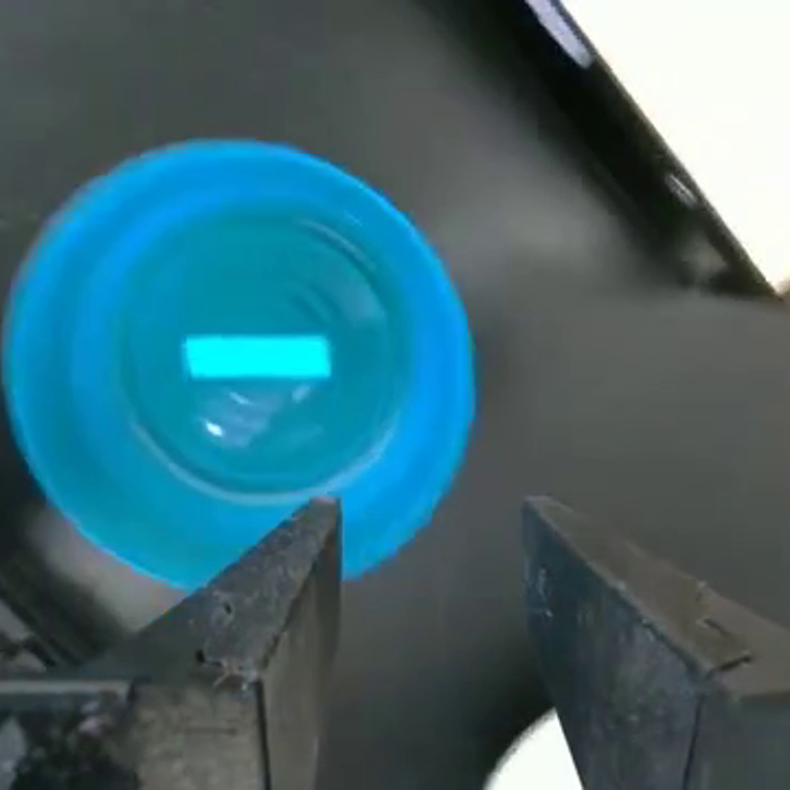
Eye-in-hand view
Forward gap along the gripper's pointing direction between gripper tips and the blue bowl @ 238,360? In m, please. The blue bowl @ 238,360: 0.123 meters.
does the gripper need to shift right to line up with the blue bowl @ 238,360 No
